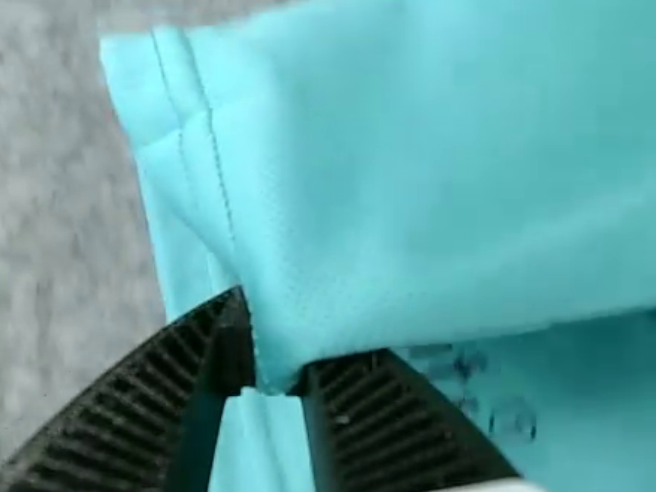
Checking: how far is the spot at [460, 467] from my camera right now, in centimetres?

8.7

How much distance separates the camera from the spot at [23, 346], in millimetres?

175

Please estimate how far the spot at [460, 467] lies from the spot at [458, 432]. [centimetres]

0.7

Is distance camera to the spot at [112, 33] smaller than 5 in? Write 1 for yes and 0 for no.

0

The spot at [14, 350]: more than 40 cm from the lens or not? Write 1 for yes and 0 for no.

0

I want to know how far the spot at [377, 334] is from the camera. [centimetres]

11.9

